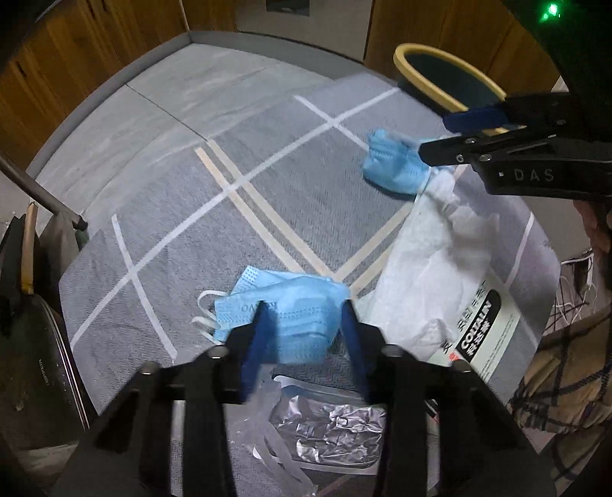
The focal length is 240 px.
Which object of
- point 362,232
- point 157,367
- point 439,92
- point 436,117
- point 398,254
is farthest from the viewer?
point 436,117

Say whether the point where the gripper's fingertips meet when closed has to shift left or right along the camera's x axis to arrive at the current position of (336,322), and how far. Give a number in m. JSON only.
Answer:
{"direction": "right", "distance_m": 0.019}

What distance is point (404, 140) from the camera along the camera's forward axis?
168 millimetres

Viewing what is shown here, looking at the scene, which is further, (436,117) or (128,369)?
(436,117)

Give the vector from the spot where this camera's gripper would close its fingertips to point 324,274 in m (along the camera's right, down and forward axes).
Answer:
(0.016, -0.017, 0.041)

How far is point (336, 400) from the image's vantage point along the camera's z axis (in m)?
0.14

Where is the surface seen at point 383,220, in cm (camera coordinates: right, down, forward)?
(6.7, -2.5, 18.6)

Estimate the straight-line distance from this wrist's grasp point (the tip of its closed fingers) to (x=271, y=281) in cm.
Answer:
3.9

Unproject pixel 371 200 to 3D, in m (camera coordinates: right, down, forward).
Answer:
(0.058, -0.044, 0.192)

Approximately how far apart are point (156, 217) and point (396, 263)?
208 mm

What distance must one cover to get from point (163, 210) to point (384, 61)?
0.62 m

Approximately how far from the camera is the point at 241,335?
0.285 ft

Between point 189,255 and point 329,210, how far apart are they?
0.12 m

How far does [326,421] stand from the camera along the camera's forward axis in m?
0.13

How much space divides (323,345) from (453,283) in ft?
0.34

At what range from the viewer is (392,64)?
430 millimetres

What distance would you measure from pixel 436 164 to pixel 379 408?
0.569 feet

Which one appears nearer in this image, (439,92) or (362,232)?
(362,232)

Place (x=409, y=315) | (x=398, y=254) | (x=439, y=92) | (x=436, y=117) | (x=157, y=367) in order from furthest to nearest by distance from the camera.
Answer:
(x=436, y=117)
(x=439, y=92)
(x=398, y=254)
(x=409, y=315)
(x=157, y=367)

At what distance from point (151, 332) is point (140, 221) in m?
0.10

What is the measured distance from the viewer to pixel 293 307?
129 millimetres

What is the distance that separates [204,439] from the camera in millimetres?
39

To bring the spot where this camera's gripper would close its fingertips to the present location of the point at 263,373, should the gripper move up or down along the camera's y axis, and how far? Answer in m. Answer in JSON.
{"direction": "down", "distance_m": 0.050}

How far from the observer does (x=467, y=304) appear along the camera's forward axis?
139mm

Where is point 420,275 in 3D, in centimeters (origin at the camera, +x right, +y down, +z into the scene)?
(8.3, 1.7, 15.1)

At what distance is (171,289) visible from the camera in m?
0.17

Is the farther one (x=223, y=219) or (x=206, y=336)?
(x=223, y=219)
